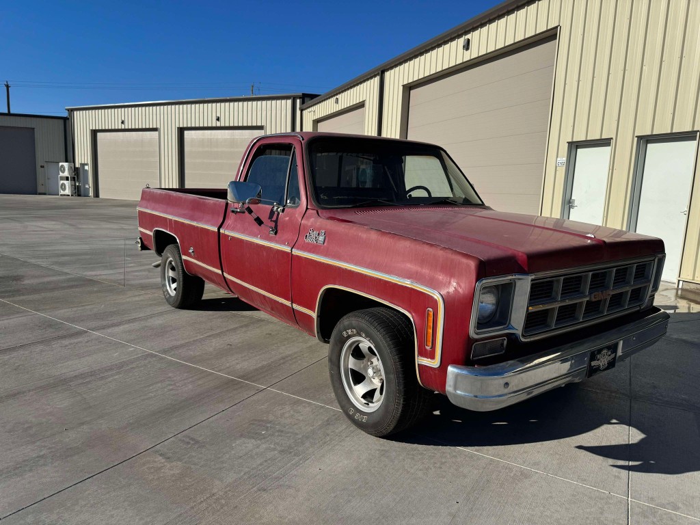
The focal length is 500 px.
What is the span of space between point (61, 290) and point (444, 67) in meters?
9.05

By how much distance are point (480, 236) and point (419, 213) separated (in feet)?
2.55

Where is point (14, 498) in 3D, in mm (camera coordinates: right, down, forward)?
(-1625, 1145, 2408)

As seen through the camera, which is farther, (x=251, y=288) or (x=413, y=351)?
(x=251, y=288)

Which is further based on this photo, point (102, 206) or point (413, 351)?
point (102, 206)

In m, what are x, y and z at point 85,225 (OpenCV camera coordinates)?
(-8.07, -1.14, 15.17)

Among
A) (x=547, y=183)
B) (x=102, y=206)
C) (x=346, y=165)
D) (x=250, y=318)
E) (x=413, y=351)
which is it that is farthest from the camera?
(x=102, y=206)

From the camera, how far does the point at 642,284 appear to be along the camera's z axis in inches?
131

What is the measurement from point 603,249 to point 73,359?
4.14 m

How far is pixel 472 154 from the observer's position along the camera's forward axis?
11.1 m

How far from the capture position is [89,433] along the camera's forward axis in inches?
119

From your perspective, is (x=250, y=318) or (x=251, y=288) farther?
(x=250, y=318)

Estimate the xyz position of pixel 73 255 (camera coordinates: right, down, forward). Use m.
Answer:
(-5.25, -0.14, 9.43)

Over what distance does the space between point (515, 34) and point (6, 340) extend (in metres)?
9.42

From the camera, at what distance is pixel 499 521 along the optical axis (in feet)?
7.68

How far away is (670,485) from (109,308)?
5.57 meters

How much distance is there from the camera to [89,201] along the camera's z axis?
90.9 ft

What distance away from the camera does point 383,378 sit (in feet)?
9.38

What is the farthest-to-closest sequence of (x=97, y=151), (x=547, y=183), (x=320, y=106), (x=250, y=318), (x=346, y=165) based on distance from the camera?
(x=97, y=151) → (x=320, y=106) → (x=547, y=183) → (x=250, y=318) → (x=346, y=165)

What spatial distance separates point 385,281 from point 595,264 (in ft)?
4.01

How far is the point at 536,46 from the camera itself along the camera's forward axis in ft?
30.4

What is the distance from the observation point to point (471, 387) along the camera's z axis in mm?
2391

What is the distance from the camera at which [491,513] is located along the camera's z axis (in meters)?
2.39
